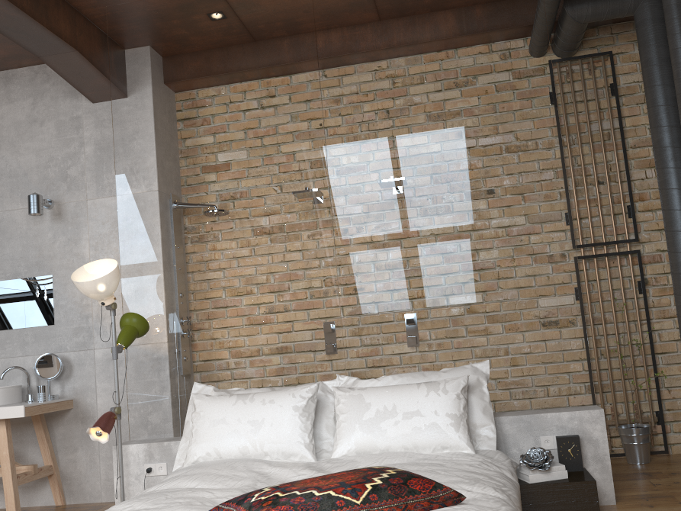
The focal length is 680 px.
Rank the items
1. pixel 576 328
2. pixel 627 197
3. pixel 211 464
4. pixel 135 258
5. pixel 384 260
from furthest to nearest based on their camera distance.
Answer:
pixel 627 197 → pixel 135 258 → pixel 384 260 → pixel 576 328 → pixel 211 464

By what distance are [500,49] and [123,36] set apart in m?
2.47

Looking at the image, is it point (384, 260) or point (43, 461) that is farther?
point (43, 461)

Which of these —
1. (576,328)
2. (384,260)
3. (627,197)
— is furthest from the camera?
(627,197)

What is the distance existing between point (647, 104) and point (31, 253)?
4.53 meters

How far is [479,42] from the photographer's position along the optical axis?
411 cm

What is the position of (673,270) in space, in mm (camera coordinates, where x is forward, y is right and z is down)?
(4151, 2073, 92)

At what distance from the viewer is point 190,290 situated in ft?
14.0

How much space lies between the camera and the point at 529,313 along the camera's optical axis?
3.87 m

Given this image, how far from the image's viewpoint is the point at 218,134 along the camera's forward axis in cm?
436

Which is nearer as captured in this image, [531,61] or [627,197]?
[531,61]

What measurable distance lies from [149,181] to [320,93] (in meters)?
1.24

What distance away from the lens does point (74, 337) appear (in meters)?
5.09

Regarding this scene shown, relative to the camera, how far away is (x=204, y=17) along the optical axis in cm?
448

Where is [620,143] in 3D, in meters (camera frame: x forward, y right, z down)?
(4.82, 2.01, -0.80)

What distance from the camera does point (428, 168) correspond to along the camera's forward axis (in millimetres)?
4084

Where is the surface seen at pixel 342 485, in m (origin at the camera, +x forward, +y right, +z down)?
(2.12, 0.00, 0.73)

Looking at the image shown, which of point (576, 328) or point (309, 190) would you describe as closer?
point (576, 328)

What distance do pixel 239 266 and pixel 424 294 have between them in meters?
1.16

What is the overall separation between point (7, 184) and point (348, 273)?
2.99 meters

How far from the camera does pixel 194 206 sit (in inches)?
171

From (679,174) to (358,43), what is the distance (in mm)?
2151

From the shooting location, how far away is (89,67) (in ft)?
15.7
